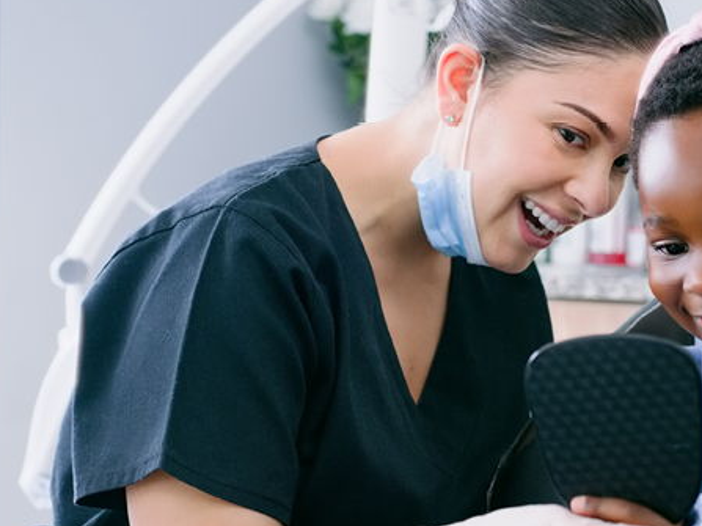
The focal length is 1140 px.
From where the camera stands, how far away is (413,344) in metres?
1.18

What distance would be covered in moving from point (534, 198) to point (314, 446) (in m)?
0.30

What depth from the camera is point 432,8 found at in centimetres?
170

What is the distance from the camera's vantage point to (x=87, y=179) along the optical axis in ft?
8.55

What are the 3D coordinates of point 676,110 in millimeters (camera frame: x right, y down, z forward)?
(245, -115, 841)

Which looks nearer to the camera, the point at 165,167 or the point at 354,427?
the point at 354,427

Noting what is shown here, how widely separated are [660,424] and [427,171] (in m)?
0.54

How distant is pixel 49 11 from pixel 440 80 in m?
1.64

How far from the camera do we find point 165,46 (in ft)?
9.21

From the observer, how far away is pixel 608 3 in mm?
1044

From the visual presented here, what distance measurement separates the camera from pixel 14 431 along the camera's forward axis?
247cm

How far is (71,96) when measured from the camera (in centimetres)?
259

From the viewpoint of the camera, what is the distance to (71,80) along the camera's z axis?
259 cm

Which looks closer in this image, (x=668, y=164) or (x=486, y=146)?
(x=668, y=164)

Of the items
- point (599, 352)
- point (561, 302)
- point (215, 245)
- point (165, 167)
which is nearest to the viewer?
point (599, 352)

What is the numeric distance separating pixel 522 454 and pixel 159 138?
0.89m

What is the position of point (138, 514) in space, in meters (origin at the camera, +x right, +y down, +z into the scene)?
(-0.17, 0.20, 0.93)

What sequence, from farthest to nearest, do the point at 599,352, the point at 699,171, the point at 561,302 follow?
1. the point at 561,302
2. the point at 699,171
3. the point at 599,352

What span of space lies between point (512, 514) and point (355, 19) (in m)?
2.33

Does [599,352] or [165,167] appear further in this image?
[165,167]

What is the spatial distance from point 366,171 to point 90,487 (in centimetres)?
41

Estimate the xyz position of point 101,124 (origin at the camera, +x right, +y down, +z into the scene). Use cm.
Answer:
(-55, -31, 264)

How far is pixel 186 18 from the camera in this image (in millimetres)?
2861
